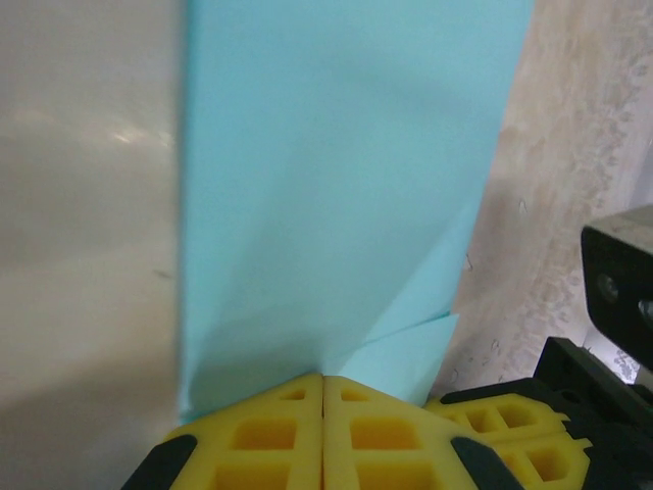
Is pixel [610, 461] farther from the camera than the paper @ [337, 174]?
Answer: yes
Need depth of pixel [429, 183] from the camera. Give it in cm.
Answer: The depth is 10.6 centimetres.
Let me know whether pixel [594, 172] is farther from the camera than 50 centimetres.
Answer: no
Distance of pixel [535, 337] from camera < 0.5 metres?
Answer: yes
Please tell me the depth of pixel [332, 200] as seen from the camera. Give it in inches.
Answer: That's 3.1 inches.
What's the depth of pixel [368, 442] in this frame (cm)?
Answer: Looks like 7.3 centimetres.
